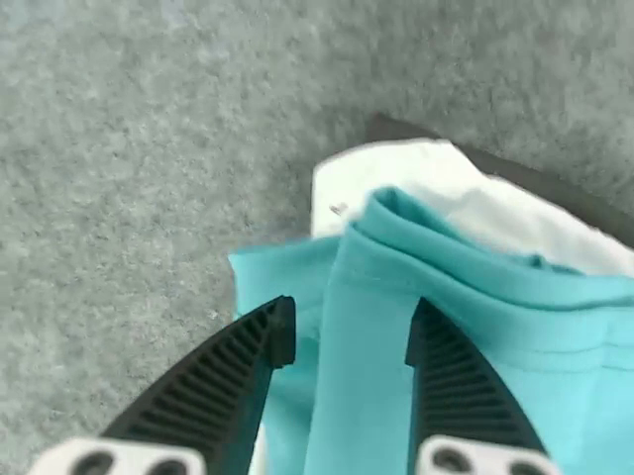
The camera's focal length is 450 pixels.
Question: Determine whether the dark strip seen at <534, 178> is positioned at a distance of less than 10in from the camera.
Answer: Yep.

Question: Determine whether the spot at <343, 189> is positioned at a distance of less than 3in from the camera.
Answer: Nope.

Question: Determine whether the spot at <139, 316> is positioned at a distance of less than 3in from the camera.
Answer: Nope.

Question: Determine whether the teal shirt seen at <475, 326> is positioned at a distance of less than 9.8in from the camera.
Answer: Yep.

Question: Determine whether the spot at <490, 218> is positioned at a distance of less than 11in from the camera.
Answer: Yep.

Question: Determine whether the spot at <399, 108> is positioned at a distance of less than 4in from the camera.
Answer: Nope.

